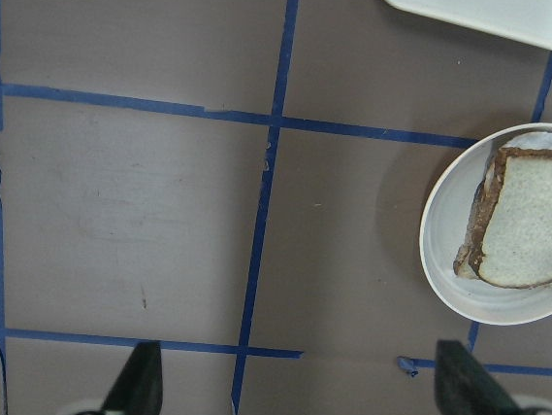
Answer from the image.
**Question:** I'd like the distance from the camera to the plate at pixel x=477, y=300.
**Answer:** Roughly 45.2 cm.

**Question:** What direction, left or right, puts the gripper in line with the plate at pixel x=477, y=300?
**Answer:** Right.

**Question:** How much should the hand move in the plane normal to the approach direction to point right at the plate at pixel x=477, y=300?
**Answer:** Right 20.7 cm / down 8.4 cm.

